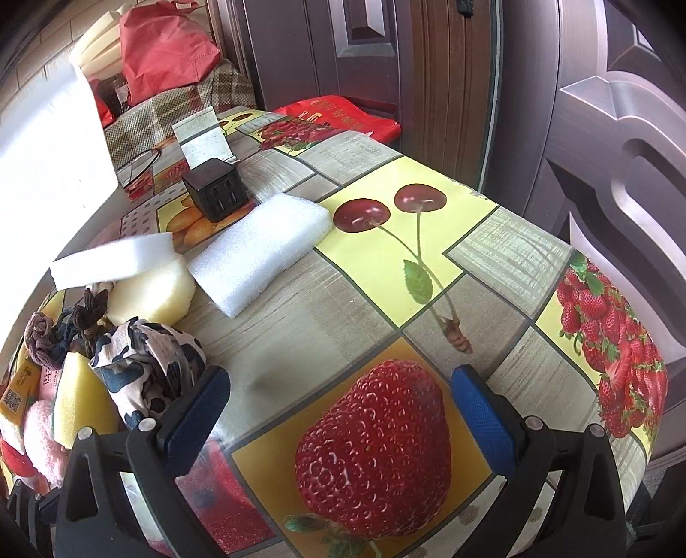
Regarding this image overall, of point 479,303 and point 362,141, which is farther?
point 362,141

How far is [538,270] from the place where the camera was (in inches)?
5.06

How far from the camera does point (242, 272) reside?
0.14m

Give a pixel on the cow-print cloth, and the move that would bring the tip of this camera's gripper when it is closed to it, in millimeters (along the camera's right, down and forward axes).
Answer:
(150,365), offset (-86, -3, -37)

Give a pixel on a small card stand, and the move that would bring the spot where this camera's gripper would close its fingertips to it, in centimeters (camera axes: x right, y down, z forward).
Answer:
(202,137), offset (-16.9, -22.3, 12.2)

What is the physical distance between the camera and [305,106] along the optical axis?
0.58 m

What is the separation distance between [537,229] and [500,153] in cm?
27.5

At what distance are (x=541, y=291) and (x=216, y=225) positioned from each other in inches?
9.61

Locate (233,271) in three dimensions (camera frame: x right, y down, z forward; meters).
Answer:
(-0.060, -0.011, 0.140)

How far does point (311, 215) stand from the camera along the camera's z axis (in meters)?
0.16

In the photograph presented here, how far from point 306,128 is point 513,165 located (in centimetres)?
32.0

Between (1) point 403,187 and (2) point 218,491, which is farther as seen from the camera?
(1) point 403,187

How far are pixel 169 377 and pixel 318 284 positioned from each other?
0.09 m

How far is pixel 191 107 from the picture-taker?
0.45 m

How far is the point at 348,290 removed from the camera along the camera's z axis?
5.62 inches

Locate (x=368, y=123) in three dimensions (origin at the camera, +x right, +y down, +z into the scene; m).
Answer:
(0.063, -0.376, 0.507)

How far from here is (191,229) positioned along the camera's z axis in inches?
8.14

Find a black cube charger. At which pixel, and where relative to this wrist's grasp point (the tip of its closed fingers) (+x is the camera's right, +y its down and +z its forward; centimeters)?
(215,193), offset (-10.4, -11.6, 6.1)

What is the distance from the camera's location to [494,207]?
164mm

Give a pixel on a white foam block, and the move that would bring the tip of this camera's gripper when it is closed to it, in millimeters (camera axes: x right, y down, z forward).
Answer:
(262, 253), offset (-45, -57, 15)
